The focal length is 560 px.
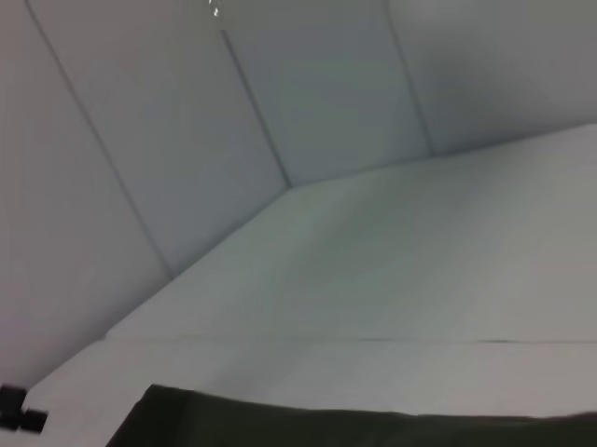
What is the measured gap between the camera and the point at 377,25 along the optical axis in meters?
1.085

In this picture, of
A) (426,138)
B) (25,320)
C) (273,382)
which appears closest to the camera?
(273,382)

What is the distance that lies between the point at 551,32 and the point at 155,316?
81.4 cm

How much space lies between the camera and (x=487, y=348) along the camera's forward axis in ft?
1.705

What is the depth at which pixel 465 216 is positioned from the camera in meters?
0.813

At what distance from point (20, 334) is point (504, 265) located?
30.84 inches

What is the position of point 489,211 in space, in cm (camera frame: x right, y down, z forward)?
(25.8, -1.9, 79.2)

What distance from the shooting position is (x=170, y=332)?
884mm

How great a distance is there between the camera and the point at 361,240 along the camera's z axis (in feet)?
2.939

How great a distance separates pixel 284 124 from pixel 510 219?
0.708 metres

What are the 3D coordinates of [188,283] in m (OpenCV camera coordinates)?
(-0.219, 0.111, 1.077)

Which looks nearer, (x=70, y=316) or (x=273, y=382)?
(x=273, y=382)

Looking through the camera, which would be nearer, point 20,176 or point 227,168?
point 20,176

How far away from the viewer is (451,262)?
0.704 metres

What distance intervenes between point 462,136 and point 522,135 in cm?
11.6

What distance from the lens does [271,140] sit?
1.363 m

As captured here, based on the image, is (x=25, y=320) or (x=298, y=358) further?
(x=25, y=320)

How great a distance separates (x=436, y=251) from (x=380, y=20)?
537mm

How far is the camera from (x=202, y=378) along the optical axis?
0.699 m

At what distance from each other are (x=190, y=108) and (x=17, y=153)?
1.196ft

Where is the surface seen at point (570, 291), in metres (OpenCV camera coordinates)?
(0.254, 0.064, 0.545)

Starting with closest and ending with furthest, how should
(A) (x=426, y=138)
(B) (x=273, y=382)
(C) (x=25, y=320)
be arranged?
1. (B) (x=273, y=382)
2. (C) (x=25, y=320)
3. (A) (x=426, y=138)

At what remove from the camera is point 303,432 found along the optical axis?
19.94 inches
